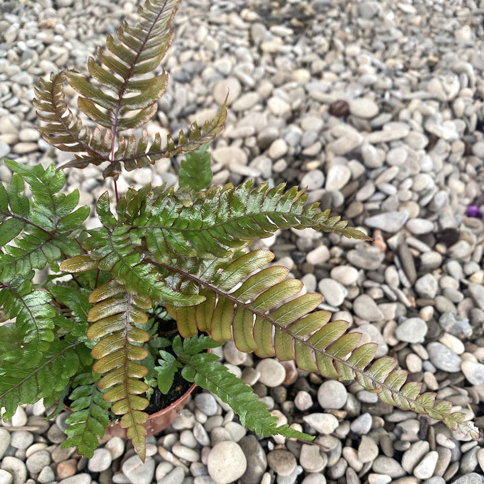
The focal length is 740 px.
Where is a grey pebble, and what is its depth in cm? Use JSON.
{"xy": [388, 221], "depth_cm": 63.3}
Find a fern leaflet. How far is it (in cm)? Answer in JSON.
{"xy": [298, 334], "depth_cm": 39.9}
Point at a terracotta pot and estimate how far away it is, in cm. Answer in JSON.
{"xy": [154, 418], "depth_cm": 46.7}
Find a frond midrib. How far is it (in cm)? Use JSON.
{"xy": [300, 338], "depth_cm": 39.9}
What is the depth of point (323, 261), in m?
0.615
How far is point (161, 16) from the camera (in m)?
0.407
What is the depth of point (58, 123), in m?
0.417
